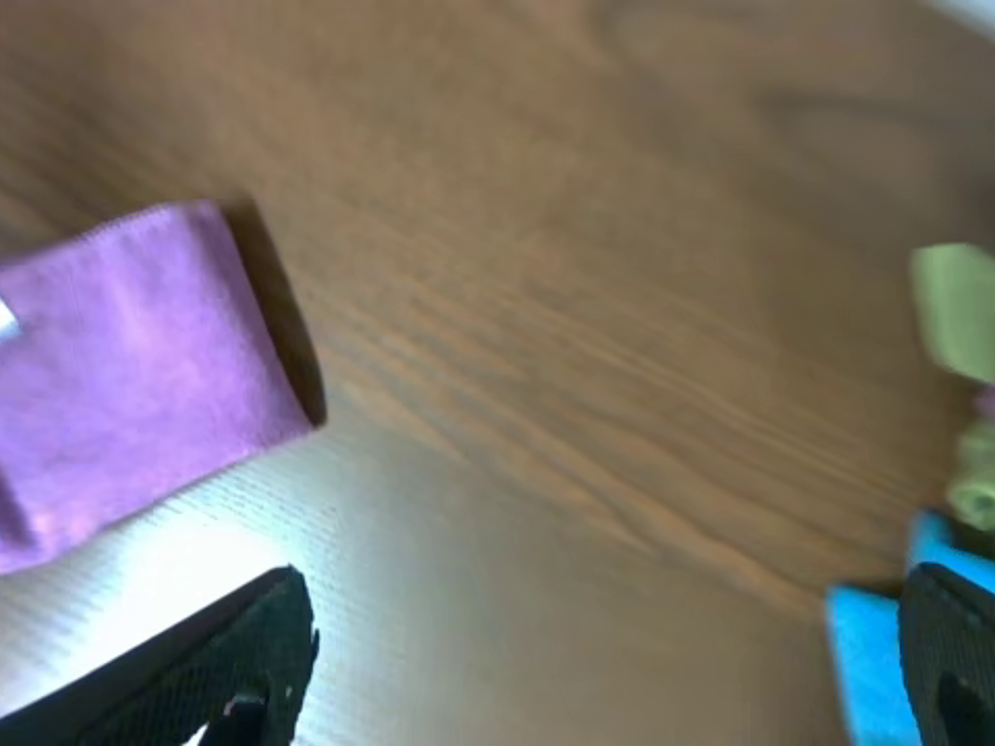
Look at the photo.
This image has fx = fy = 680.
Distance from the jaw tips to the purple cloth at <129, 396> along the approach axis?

I'd say 18.8 cm.

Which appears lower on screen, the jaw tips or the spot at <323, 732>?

The spot at <323, 732> is lower in the image.

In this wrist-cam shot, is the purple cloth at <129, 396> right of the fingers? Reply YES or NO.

NO.

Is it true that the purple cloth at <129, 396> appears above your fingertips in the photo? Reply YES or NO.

YES.

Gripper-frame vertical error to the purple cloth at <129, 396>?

Move 6.1 cm down.

